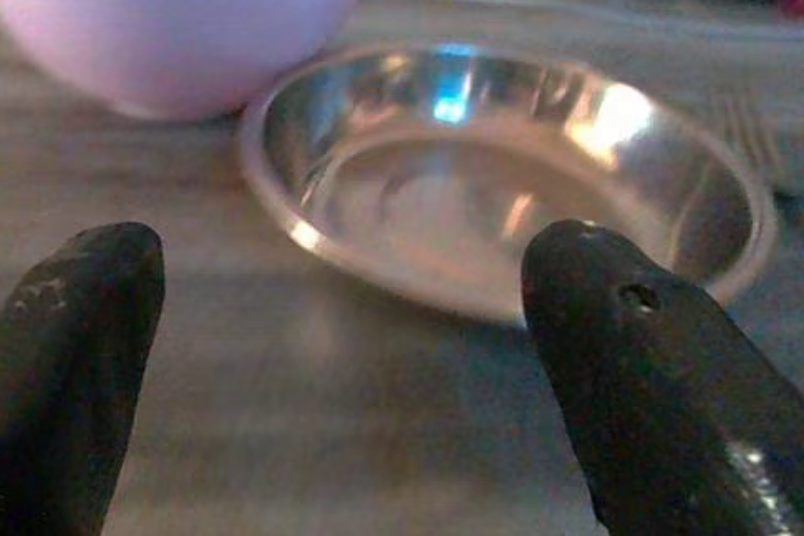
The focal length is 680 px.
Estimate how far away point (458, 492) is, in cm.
14.3
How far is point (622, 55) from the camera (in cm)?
36.2
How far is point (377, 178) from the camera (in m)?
0.23
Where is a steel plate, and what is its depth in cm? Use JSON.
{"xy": [508, 175], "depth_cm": 23.5}
